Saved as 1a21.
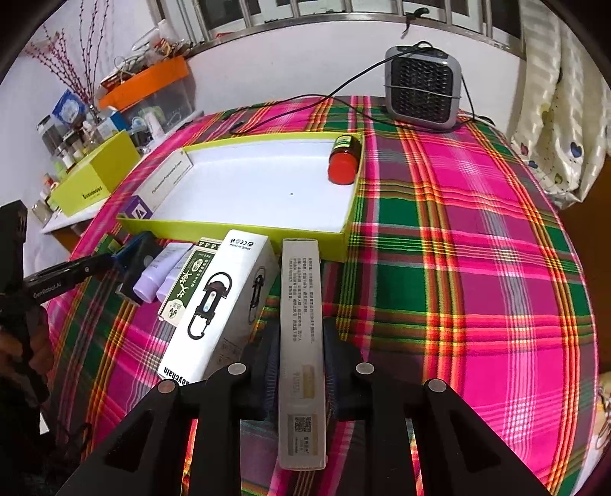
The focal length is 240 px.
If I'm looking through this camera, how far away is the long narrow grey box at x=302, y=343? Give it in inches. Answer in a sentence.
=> Its depth is about 4.3in.
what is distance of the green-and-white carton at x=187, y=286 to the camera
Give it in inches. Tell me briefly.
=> Estimated at 5.8in.
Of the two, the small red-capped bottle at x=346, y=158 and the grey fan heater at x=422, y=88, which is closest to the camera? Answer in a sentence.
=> The small red-capped bottle is in front.
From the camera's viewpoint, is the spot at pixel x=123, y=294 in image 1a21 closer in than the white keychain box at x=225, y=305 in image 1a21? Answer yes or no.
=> no
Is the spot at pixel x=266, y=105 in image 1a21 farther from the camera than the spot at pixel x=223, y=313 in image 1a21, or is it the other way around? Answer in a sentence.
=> That would be the spot at pixel x=266, y=105 in image 1a21.
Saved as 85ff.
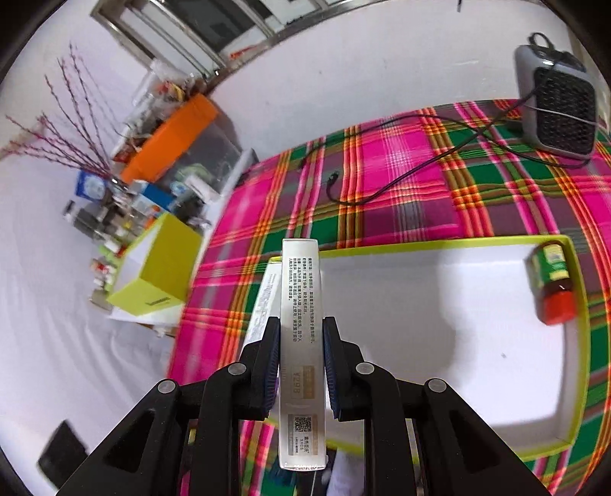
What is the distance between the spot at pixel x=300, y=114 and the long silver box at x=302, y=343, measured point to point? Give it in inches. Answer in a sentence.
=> The distance is about 22.4in.
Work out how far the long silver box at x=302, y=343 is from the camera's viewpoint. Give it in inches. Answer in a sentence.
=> That's 4.3in.
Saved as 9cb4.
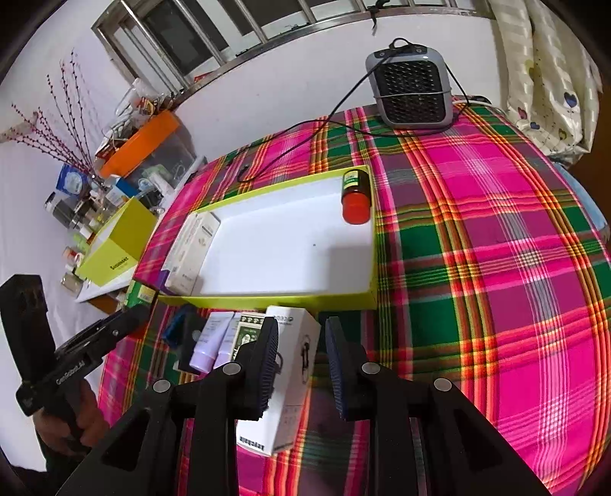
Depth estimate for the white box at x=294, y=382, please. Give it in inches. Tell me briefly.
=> Around 5.7in.
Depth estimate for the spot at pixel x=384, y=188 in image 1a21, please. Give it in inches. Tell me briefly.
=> 8.5in, roughly.
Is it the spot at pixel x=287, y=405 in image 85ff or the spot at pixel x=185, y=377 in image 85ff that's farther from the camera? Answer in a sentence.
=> The spot at pixel x=185, y=377 in image 85ff lies farther out.
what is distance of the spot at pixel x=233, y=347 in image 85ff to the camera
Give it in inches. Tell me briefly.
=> Somewhere near 10.2in.
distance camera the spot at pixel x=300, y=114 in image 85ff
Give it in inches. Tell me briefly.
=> Looks like 19.9in.
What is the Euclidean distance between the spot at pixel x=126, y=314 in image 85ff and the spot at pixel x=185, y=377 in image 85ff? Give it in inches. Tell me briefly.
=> Somewhere around 17.8in.
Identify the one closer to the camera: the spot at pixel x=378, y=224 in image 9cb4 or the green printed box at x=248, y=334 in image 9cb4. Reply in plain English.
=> The green printed box at x=248, y=334 in image 9cb4, by the look of it.
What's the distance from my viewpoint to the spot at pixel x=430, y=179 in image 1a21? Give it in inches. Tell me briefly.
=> Roughly 8.5in.
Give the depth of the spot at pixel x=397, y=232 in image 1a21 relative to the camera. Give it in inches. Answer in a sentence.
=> I'd estimate 7.2in.
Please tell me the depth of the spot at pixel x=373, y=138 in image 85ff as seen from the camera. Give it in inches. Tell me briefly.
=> Approximately 12.2in.
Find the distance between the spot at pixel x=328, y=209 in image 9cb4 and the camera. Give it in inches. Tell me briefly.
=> 10.3in or so.
